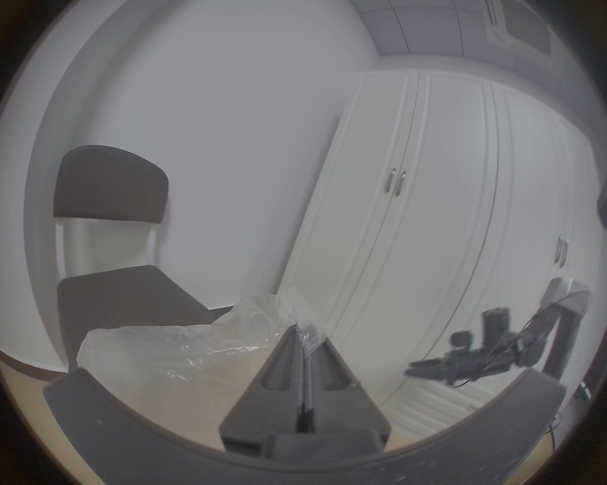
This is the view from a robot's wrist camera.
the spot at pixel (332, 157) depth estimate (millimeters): 797
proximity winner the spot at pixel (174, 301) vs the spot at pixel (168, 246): spot at pixel (174, 301)
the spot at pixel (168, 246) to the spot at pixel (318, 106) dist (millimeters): 1168
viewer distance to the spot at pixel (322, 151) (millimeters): 1072
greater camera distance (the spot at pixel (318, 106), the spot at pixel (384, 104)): spot at pixel (318, 106)
